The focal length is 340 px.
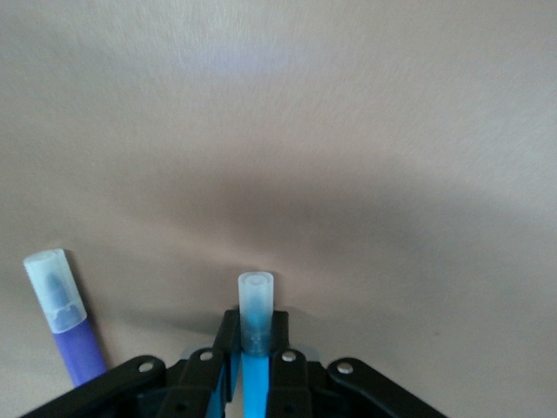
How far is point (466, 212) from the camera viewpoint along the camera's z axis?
0.153 meters

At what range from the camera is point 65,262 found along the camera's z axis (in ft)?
0.502

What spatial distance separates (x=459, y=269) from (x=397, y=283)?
3.1 cm

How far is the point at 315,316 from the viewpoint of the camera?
167 mm

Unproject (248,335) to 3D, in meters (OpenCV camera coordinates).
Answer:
(-0.014, 0.055, 0.147)

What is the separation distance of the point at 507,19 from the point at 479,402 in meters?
0.190

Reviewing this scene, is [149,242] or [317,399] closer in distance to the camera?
[317,399]

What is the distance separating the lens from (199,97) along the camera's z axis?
136 mm

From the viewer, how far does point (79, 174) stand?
144 mm

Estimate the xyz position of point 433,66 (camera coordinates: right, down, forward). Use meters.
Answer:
(0.062, -0.058, 0.135)

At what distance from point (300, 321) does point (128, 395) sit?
0.289ft

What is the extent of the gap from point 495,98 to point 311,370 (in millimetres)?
131

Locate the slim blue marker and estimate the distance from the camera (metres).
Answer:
[256,335], 0.147 metres

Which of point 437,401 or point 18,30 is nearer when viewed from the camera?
point 18,30

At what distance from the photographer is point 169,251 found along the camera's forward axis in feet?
0.509

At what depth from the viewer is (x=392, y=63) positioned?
13.4cm

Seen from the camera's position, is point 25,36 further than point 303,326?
No

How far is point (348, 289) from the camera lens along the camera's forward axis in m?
0.163
